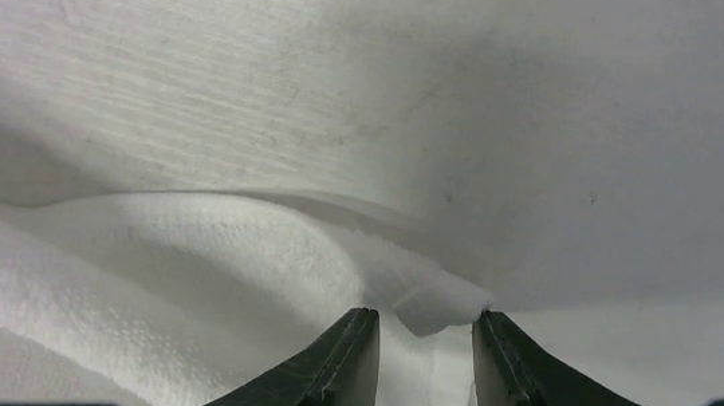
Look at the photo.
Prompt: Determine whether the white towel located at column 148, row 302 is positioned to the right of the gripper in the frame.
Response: no

